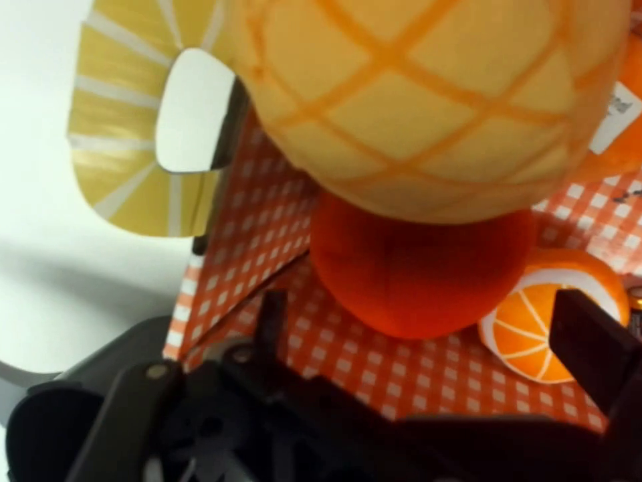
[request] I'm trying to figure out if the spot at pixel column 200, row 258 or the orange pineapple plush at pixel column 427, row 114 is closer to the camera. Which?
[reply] The orange pineapple plush at pixel column 427, row 114
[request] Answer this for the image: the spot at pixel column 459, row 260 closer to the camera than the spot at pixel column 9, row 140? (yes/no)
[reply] Yes
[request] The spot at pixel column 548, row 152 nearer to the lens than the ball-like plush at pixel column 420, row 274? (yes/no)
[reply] Yes
